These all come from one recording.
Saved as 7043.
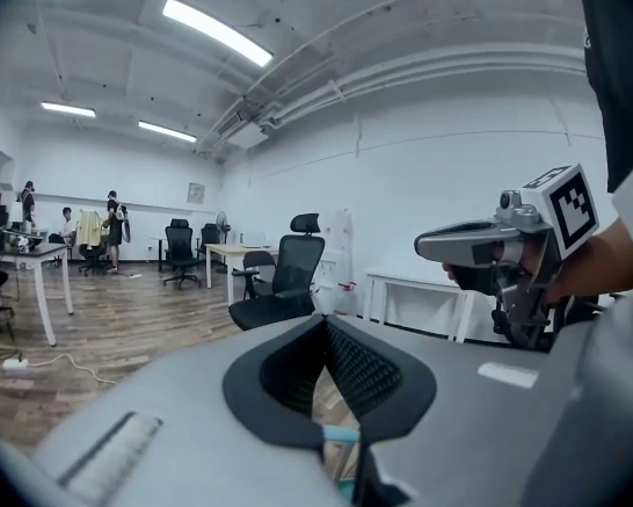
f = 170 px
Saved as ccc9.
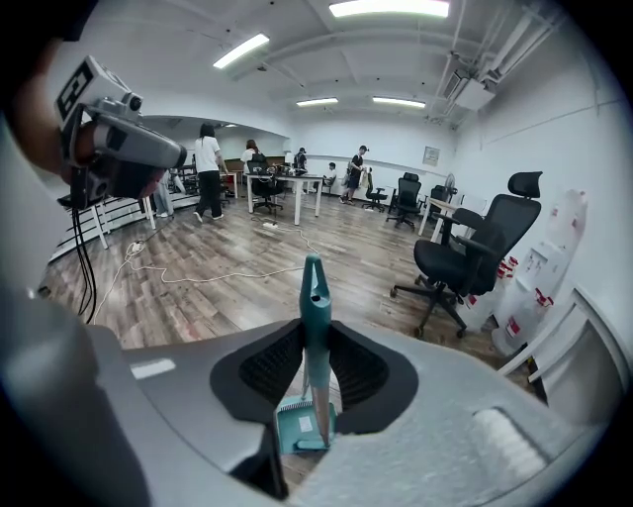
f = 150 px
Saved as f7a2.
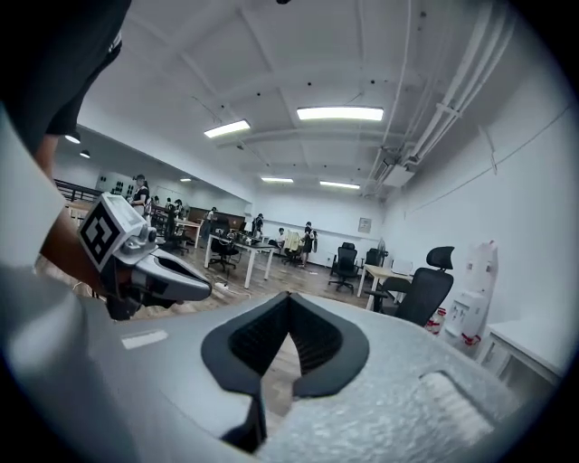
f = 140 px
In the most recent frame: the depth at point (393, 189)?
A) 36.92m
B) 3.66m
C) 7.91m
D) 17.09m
B
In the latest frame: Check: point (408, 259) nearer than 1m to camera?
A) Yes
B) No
B
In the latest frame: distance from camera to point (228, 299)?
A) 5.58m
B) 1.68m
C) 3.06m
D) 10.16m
B
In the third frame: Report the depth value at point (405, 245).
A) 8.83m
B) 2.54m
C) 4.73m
B
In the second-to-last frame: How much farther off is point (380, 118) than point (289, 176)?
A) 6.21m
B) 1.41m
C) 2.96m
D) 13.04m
B
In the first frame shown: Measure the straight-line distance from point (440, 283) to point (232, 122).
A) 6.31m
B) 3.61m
B
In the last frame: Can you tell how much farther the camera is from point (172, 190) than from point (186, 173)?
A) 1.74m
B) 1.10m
A
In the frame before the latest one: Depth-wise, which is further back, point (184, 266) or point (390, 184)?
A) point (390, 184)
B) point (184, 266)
A
